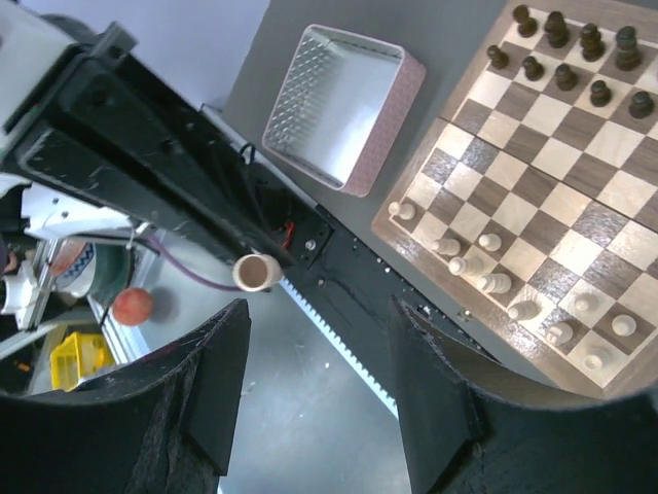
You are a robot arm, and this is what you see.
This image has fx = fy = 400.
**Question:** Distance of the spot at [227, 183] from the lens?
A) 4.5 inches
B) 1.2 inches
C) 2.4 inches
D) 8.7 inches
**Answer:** D)

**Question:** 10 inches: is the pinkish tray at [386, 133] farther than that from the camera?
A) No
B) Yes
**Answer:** B)

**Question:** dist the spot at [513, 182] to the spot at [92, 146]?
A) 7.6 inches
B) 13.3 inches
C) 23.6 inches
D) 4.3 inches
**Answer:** B)

